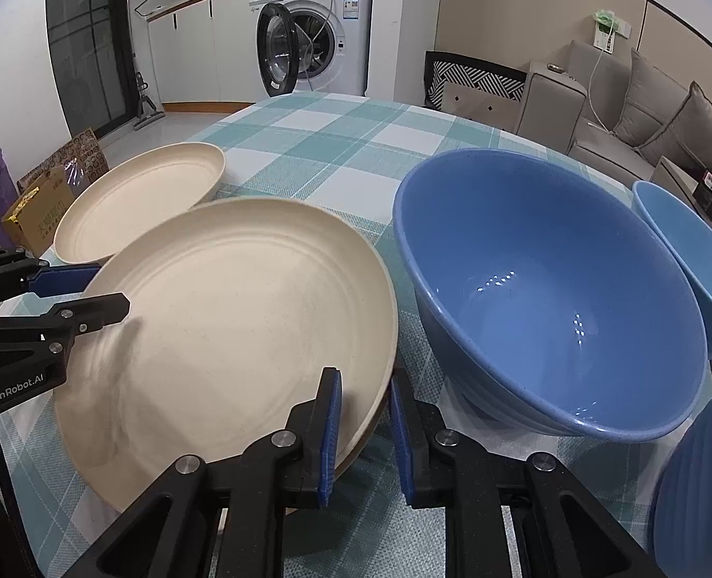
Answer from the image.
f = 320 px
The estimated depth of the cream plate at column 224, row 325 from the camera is 174mm.
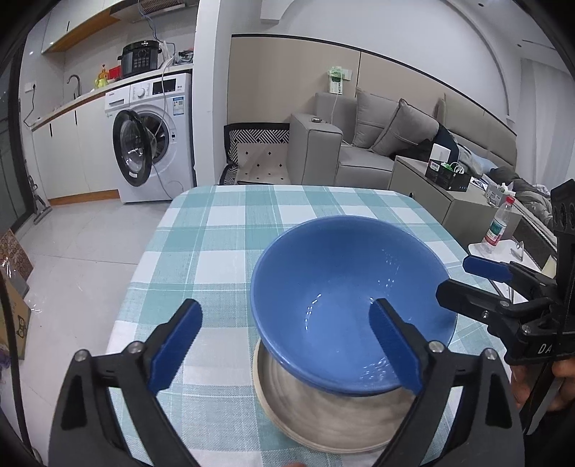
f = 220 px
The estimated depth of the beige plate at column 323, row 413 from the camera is 167mm.
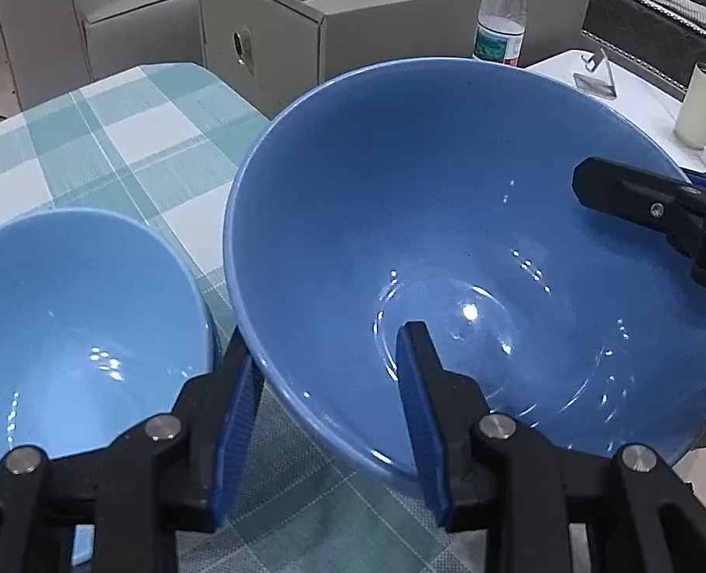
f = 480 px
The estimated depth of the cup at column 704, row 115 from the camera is 593mm.
